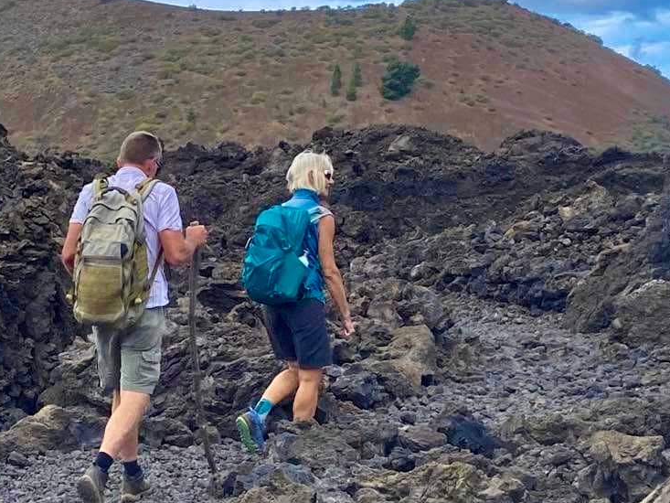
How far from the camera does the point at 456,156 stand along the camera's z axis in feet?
74.0

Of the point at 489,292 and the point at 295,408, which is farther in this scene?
the point at 489,292

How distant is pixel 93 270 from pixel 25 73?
2276 inches

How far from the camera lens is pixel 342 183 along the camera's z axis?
2148 centimetres

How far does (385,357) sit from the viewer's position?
10.2 meters

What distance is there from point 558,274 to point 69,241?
8.09m

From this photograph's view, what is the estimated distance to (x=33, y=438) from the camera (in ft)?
27.0

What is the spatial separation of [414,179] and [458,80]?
3707 cm

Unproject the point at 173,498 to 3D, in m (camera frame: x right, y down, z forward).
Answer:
(-0.80, 1.22, 7.20)

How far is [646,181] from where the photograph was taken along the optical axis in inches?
814

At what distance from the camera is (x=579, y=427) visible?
27.4ft

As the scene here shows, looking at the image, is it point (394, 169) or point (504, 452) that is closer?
point (504, 452)

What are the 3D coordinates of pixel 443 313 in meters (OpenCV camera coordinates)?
(0.84, 0.47, 11.17)

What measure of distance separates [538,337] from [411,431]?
452 centimetres

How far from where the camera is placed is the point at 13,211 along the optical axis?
1068cm

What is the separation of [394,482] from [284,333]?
145 centimetres

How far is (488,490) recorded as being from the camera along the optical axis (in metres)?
6.64

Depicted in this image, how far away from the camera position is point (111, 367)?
714cm

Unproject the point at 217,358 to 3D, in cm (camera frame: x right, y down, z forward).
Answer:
(-77, 70, 950)

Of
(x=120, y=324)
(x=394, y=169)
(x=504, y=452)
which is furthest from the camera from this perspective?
(x=394, y=169)

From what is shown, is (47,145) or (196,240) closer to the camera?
(196,240)

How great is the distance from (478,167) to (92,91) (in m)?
37.6

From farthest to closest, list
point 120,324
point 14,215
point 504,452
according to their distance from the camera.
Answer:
1. point 14,215
2. point 504,452
3. point 120,324
